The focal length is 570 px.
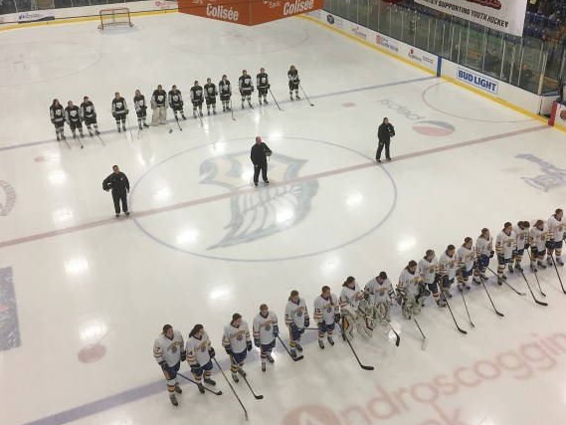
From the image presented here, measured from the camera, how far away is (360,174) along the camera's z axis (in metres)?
12.5

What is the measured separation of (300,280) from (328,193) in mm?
2989

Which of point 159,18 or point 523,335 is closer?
point 523,335

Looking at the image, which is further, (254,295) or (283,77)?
(283,77)

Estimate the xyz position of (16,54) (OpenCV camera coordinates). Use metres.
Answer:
(-10.26, -6.10, 21.93)

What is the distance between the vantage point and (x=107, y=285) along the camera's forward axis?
9307 millimetres

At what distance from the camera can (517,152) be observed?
1325cm

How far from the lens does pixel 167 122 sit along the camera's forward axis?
609 inches

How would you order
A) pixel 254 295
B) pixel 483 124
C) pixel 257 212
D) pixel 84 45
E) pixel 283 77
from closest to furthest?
pixel 254 295 < pixel 257 212 < pixel 483 124 < pixel 283 77 < pixel 84 45

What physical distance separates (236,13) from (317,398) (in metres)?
8.28

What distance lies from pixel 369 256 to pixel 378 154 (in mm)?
3754

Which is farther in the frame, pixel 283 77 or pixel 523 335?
pixel 283 77

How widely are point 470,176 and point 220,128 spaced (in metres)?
6.48

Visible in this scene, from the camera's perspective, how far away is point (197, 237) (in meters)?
10.4

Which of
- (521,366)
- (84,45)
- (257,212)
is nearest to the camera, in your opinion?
(521,366)

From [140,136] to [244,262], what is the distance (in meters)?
6.38

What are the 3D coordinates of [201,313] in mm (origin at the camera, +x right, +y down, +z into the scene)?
(-1213, 1491, 8590)

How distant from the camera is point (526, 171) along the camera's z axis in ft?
40.5

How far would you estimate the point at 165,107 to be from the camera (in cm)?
1507

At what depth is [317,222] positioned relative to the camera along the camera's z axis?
1076 cm

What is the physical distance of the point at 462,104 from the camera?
16239 mm

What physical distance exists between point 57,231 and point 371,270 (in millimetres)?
5854

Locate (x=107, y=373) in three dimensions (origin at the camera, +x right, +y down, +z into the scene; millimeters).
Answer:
(-2298, 2112, 7633)
